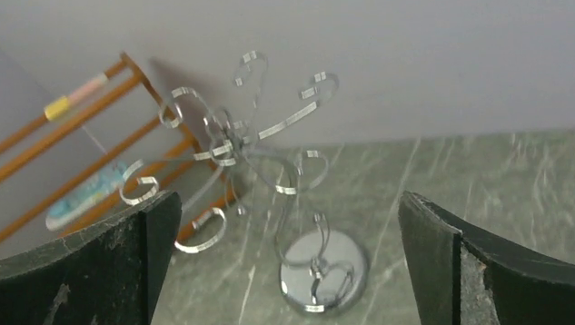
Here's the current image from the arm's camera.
Need to know the nearer one: the spot at (416, 53) or the spot at (238, 241). Reply in plain English.

The spot at (416, 53) is closer to the camera.

what depth is the spot at (94, 94) at
(Unit: cm) Reply in plain English.

It's 69.0 cm away.

Camera-to-spot at (409, 142) range in cm? Reply in plain English.

74.2 cm.

How far off is the spot at (150, 174) from whoever took this picture in cm? Reply in plain English.

71.1 cm or so.

Along the viewing direction, how far away is the spot at (230, 44) in cm? Reply in plain English.

Maybe 67.4 cm.

distance camera the spot at (196, 231)
(Unit: cm) Reply in plain English.

I'd estimate 79.2 cm.

How far would I have to move to get from the spot at (94, 94) to the spot at (238, 241) in a straight line in cm? Reply in plain English.

About 36.2 cm, straight-line.

